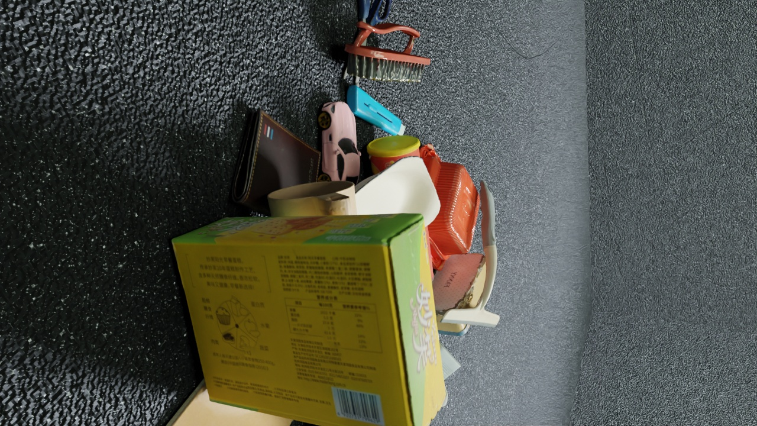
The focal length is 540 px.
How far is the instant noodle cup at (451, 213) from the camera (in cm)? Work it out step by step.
Opposite edges: (425, 144), (438, 269)
Real size: about 20.8 cm
Apparent size = sqrt((438 - 425)^2 + (269 - 144)^2) = 126 px
Distance from the camera = focal length * real size / apparent size = 540 * 20.8 / 126 = 89.1 cm
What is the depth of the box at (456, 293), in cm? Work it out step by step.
Opposite edges: (459, 254), (459, 335)
Real size: about 14.3 cm
Apparent size = 335 - 254 = 81 px
Distance from the camera = focal length * real size / apparent size = 540 * 14.3 / 81 = 95.3 cm
